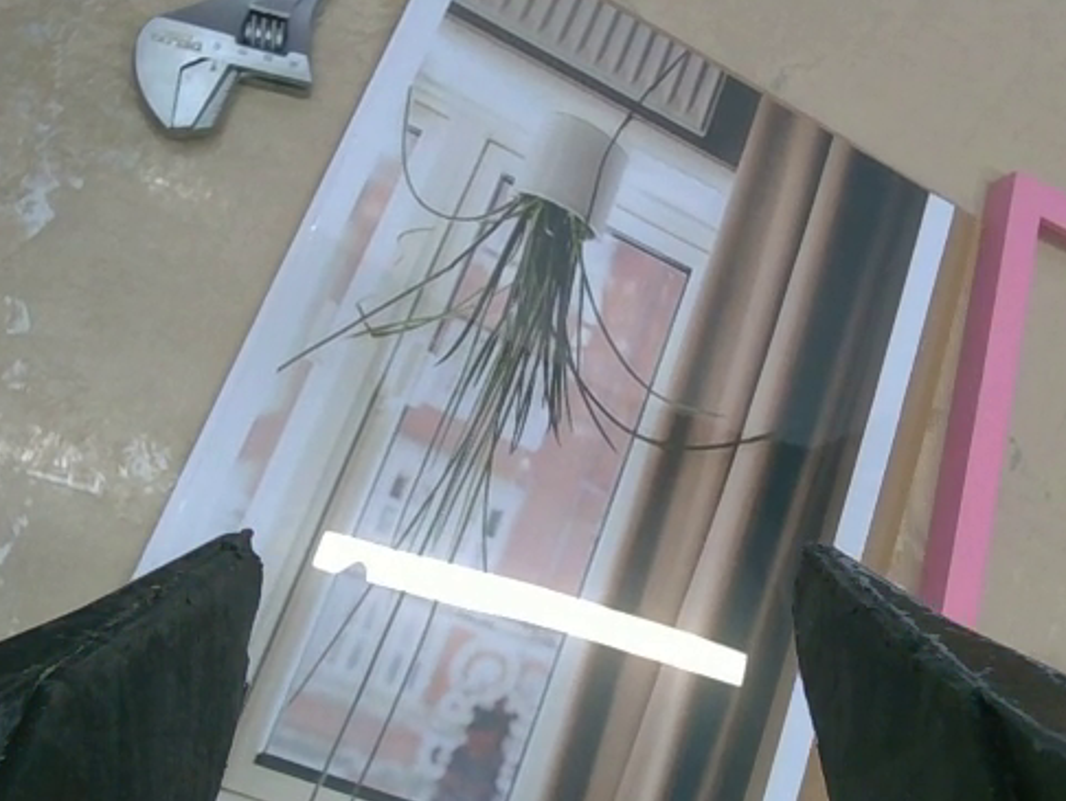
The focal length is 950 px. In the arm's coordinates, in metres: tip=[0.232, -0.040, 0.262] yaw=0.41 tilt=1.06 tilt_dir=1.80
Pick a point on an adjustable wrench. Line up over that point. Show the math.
Adjustable wrench: pixel (231, 40)
Spot straight below the gripper: (361, 577)
Error right in the picture ≈ -0.064 m
Error up in the picture ≈ 0.212 m
Picture right, in the arm's axes = (cos(yaw), sin(yaw)) = (cos(0.41), sin(0.41)) = (0.917, 0.399)
Picture up, in the arm's axes = (-sin(yaw), cos(yaw)) = (-0.399, 0.917)
Move = error right × picture right + error up × picture up = -0.064 × (0.917, 0.399) + 0.212 × (-0.399, 0.917) = (-0.143, 0.169) m
New position = tip + move = (0.232, -0.040) + (-0.143, 0.169) = (0.089, 0.129) m
Distance to move = √((-0.143)² + 0.169²) = 0.221 m
Lined up before moving (within 0.02 m)? 0.221 ≥ 0.02, so no
